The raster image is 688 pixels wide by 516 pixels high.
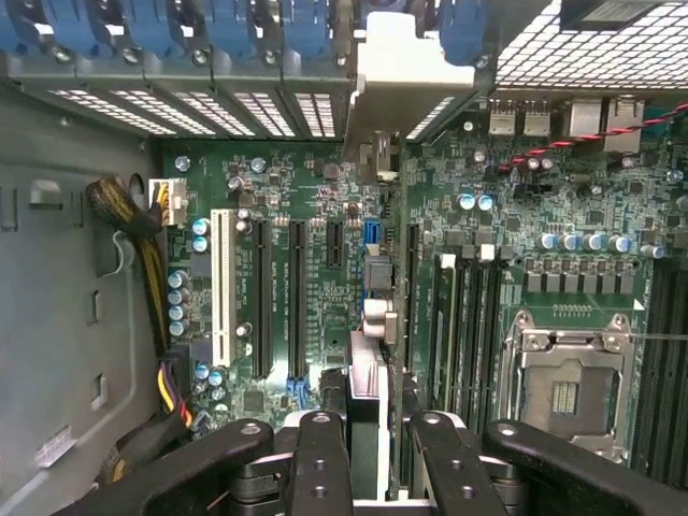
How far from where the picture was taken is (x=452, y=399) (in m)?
0.243

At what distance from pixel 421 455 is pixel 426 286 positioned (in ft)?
0.488

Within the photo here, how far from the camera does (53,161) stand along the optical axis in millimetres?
153

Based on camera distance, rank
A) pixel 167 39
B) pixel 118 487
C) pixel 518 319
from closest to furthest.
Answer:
pixel 118 487 < pixel 167 39 < pixel 518 319

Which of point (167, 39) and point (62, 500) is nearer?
point (167, 39)

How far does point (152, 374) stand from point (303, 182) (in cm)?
13.6

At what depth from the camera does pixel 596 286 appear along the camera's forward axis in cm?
23.2

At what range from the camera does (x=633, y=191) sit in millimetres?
230

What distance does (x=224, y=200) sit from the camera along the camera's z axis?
0.232 meters

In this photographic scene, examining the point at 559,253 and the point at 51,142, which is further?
the point at 559,253

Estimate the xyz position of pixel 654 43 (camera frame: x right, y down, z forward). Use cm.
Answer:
(10.4, -7.3, 13.9)

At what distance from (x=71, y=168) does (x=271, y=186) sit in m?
0.095

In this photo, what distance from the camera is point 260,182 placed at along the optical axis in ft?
0.759

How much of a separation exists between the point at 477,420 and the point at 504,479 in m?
0.158

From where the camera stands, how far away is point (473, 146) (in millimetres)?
226

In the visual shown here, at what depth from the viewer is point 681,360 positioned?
0.240 metres

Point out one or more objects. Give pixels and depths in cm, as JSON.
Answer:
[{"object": "gpu", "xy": [366, 413], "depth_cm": 12.3}]

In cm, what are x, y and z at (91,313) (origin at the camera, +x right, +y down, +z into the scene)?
(-10.8, 2.2, 18.1)
